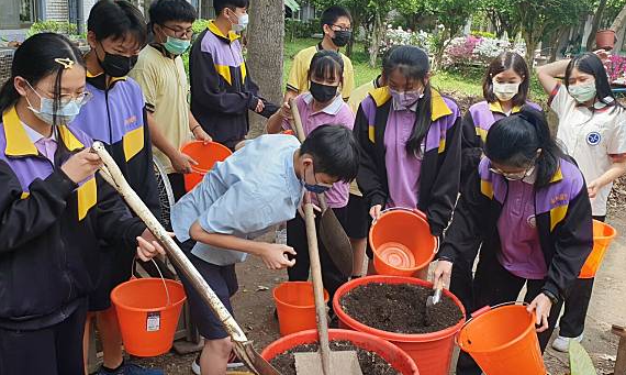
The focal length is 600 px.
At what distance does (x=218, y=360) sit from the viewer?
2.53 meters

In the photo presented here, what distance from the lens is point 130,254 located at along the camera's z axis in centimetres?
284

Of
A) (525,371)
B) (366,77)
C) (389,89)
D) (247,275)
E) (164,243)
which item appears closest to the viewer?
(164,243)

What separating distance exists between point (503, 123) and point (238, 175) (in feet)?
3.51

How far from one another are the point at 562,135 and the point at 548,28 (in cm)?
1446

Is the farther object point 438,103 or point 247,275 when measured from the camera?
point 247,275

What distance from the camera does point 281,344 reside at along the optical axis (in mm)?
2321

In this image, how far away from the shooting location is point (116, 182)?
6.08 feet

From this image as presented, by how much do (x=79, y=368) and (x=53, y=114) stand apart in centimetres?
99

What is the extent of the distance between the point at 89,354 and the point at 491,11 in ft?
57.5

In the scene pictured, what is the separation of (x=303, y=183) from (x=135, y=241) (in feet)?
2.18

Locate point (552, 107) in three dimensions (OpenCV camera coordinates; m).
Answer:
(1.62, -0.54, 4.08)

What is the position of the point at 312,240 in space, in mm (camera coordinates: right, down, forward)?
(-3, 214, 2436)

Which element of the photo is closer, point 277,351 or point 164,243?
point 164,243

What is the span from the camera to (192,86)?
3.96 meters

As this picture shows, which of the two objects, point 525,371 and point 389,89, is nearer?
point 525,371

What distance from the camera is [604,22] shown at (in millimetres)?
19534

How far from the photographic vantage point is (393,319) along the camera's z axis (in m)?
2.57

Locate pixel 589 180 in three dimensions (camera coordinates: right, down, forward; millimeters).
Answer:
(1716, -41, 3756)

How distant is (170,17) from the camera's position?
3.42m

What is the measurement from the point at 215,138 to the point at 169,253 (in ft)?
7.39

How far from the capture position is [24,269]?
1.86m

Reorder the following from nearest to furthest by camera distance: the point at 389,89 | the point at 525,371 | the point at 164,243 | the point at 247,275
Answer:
1. the point at 164,243
2. the point at 525,371
3. the point at 389,89
4. the point at 247,275
